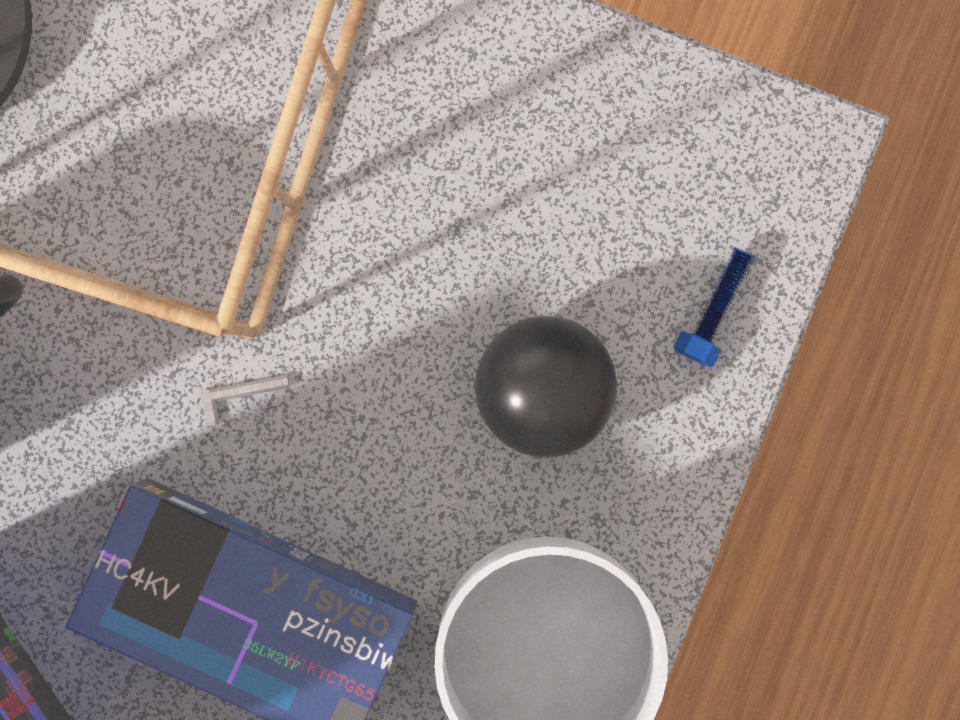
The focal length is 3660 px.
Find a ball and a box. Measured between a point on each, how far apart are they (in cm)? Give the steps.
Ball: at (546, 386), depth ≈ 143.0 cm
Box: at (239, 610), depth ≈ 140.7 cm
Offset in the image plane ≈ 14.6 cm
Depth offset = 143.0 - 140.7 = 2.3 cm
Distance = √(offset in the image plane² + depth offset²) = √(14.6² + 2.3²) = 14.8 cm
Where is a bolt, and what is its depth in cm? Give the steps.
Location: (714, 313)
Edges: (692, 358), (745, 252)
Size in pixels = √((745 - 692)² + (358 - 252)²) = 119 px
True size ≈ 4.8 cm
Distance = focal length × true size / size in pixels = 3660 × 4.8 / 119 = 147.6 cm
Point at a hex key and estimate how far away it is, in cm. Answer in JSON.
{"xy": [237, 393], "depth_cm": 148.2}
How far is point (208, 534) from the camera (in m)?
1.407
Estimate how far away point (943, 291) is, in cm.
234.4
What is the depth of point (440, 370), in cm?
148.7
